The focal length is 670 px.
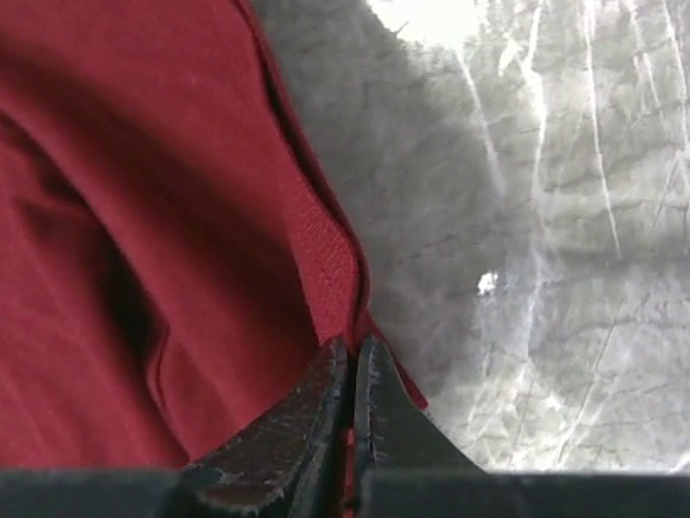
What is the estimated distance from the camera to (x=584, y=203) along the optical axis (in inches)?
6.22

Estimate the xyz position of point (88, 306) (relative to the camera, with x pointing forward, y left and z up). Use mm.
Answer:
(223, 85, -16)

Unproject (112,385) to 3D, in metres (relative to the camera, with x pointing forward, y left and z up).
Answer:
(0.227, 0.079, -0.043)

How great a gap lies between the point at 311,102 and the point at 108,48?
7.2 cm

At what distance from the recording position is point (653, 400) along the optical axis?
167mm

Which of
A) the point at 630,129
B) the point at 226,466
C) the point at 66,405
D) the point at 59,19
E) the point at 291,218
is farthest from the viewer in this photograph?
the point at 66,405

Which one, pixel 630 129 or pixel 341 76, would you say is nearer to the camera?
pixel 630 129

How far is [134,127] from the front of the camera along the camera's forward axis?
212mm

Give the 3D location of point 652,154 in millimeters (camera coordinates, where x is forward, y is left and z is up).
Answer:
(147, -70, 24)

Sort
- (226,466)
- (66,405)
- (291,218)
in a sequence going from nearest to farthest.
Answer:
1. (226,466)
2. (291,218)
3. (66,405)

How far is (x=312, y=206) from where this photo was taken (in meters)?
0.180

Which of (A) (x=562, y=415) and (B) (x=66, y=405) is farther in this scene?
(B) (x=66, y=405)

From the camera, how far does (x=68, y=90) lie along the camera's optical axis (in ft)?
0.714

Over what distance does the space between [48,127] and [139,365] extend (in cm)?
8.2

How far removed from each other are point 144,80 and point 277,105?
0.163ft

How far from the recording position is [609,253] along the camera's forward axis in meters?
0.159

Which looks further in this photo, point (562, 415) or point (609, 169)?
point (562, 415)

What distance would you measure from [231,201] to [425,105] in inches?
2.75

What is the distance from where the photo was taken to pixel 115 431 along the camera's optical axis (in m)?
0.285

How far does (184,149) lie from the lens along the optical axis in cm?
20.7

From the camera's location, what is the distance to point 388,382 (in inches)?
4.41

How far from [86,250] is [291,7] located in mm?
107
